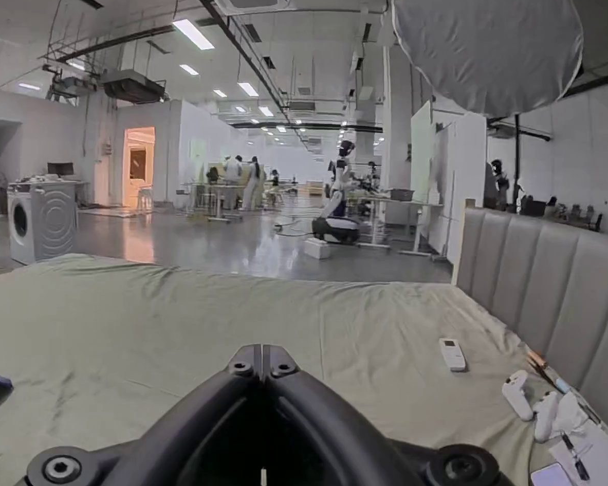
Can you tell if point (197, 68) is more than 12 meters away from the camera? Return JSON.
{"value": false}
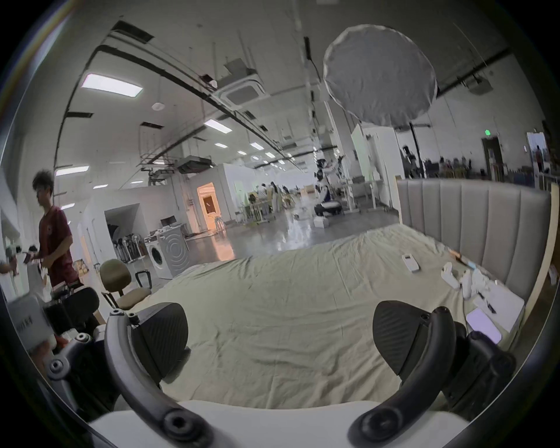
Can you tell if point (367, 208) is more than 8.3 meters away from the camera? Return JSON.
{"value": false}
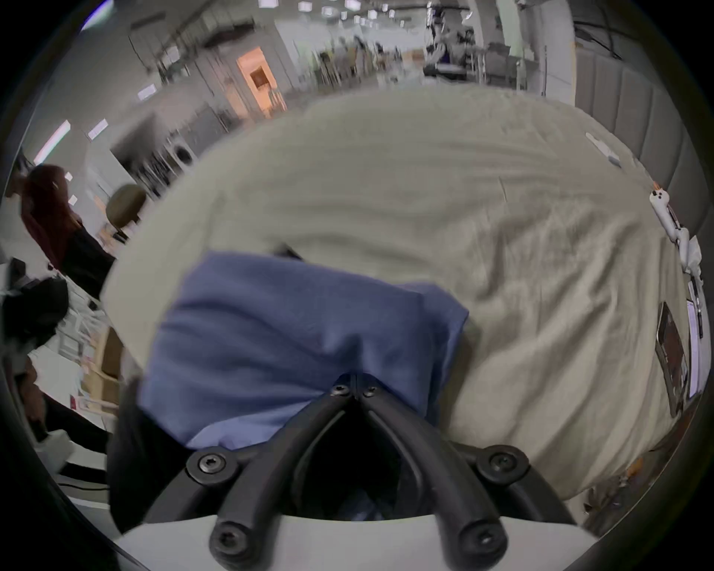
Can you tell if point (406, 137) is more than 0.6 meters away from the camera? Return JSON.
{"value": false}
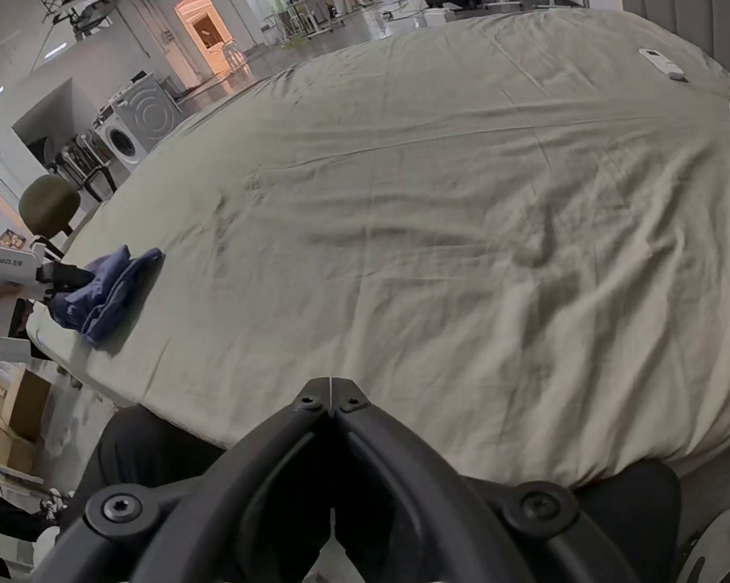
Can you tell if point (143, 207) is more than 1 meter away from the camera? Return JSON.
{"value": false}
